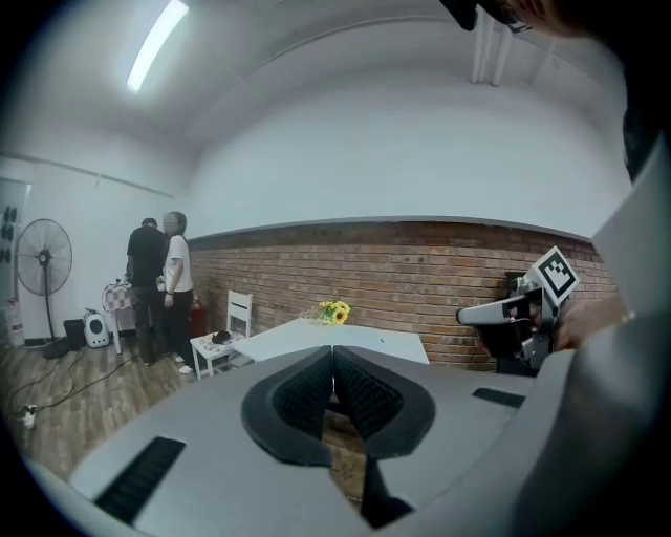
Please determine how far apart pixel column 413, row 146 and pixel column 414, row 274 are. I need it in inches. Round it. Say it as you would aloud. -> thirty-two inches
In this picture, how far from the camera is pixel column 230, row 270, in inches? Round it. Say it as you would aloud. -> sixty inches
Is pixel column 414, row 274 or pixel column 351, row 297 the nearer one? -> pixel column 414, row 274
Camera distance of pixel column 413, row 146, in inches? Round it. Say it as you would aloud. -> thirty-one inches
